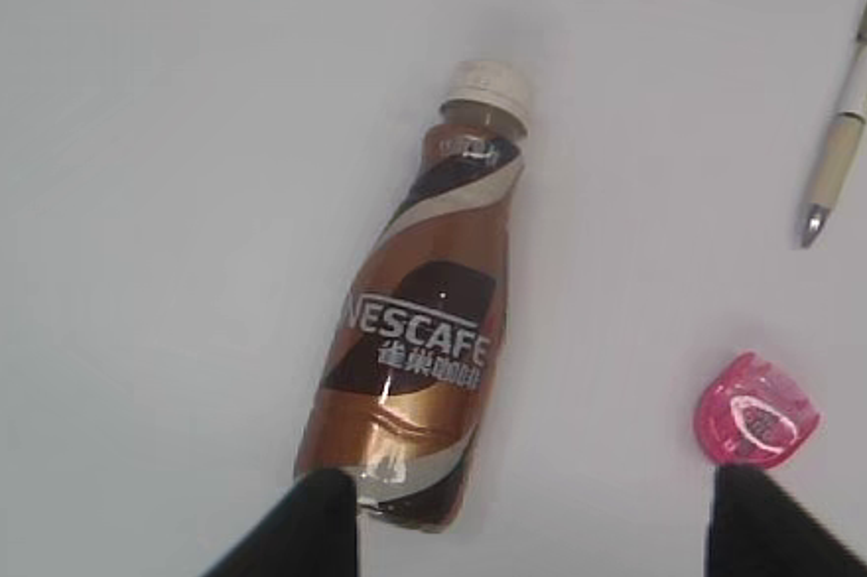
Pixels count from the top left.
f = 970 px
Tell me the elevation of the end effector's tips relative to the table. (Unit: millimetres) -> About 240 mm
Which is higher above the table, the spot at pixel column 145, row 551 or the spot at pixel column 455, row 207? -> The spot at pixel column 455, row 207
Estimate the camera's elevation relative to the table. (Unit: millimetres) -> About 364 mm
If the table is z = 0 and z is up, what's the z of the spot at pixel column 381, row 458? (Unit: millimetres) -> About 58 mm
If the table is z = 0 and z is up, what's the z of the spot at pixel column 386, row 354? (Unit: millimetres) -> About 57 mm
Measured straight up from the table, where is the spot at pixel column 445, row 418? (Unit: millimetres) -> About 53 mm
